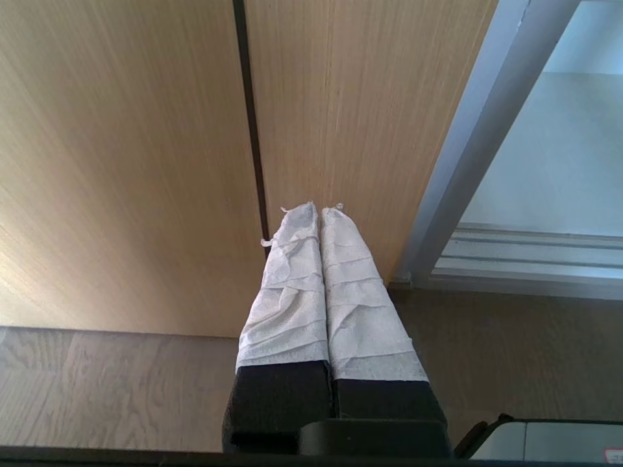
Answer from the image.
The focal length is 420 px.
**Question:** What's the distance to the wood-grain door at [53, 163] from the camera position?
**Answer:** 37.7 cm.

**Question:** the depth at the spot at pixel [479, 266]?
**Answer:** 78.5 cm.

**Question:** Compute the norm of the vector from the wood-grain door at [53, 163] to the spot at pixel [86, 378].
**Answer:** 48.9 cm.

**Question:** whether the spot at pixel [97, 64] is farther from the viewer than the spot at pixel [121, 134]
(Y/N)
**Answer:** N.

